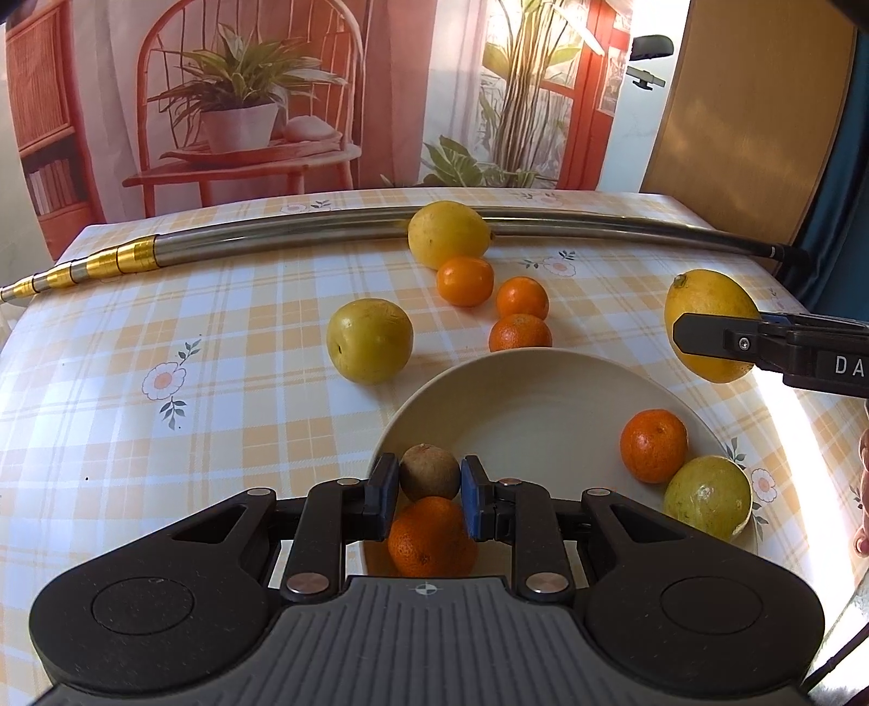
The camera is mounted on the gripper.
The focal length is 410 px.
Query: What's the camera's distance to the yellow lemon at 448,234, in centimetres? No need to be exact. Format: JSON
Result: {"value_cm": 28}
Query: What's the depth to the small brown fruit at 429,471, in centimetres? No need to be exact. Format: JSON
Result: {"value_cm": 14}
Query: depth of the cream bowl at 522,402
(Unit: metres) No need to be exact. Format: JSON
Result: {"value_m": 0.21}
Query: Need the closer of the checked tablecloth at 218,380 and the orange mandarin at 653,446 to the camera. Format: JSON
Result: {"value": "orange mandarin"}
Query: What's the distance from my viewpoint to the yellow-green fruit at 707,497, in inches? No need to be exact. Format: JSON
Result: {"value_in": 6}
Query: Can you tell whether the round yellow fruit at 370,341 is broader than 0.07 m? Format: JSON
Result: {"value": false}
